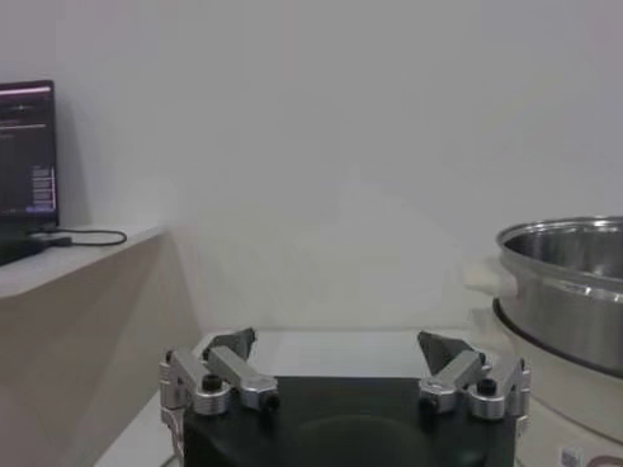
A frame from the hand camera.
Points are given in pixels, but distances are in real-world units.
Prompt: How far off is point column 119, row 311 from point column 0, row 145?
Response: 36.2 centimetres

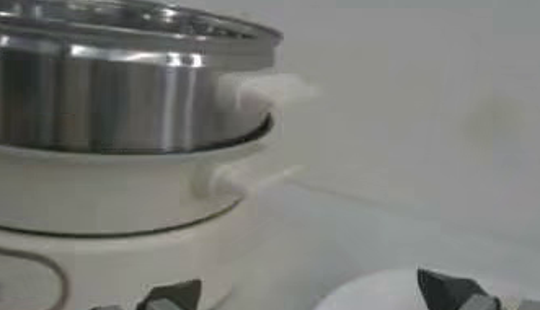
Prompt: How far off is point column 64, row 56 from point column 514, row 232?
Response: 57.3 centimetres

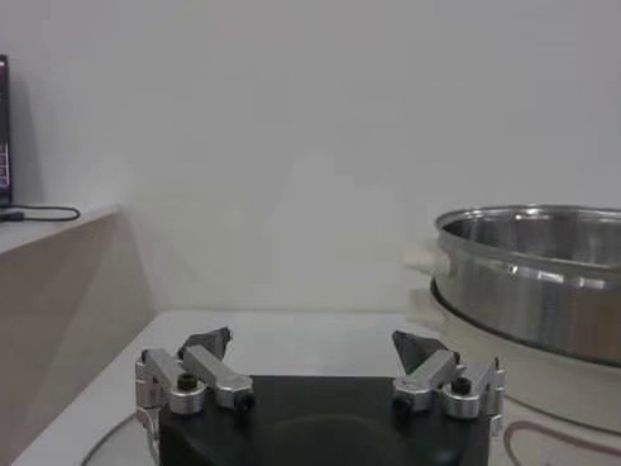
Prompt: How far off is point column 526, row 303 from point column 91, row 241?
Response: 74.0 centimetres

